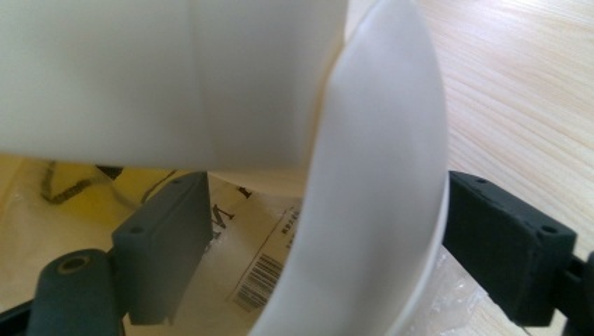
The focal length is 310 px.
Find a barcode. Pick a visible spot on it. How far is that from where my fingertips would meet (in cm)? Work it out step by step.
Where the fingertips would meet: pixel (320, 185), depth ≈ 11.2 cm
Barcode: pixel (257, 289), depth ≈ 19.2 cm
Ahead = object depth - fingertip depth = 19.2 - 11.2 = 8.0 cm
Right of the fingertips ≈ -3.4 cm
Down from the fingertips ≈ 7.0 cm
Distance = √(ahead² + right² + down²) = √(8.0² + (-3.4)² + 7.0²) = 11.2 cm
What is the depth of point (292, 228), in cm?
21.2
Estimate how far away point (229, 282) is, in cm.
19.6
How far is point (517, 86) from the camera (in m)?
0.268
